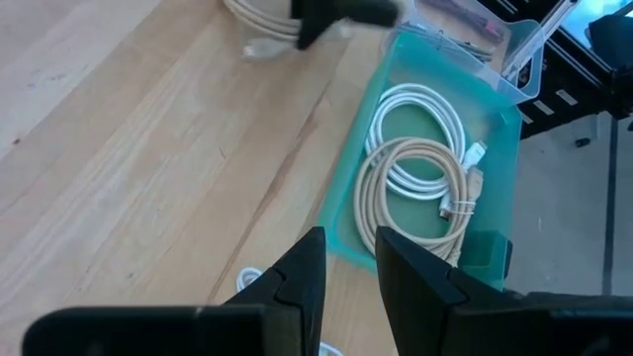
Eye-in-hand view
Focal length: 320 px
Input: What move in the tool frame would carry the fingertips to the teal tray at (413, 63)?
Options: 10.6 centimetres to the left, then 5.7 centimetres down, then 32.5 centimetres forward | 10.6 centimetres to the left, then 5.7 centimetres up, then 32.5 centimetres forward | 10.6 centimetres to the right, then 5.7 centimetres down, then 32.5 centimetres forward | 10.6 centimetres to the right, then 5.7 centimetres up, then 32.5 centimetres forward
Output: 10.6 centimetres to the right, then 5.7 centimetres up, then 32.5 centimetres forward
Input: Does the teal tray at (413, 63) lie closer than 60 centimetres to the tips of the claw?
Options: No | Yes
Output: Yes
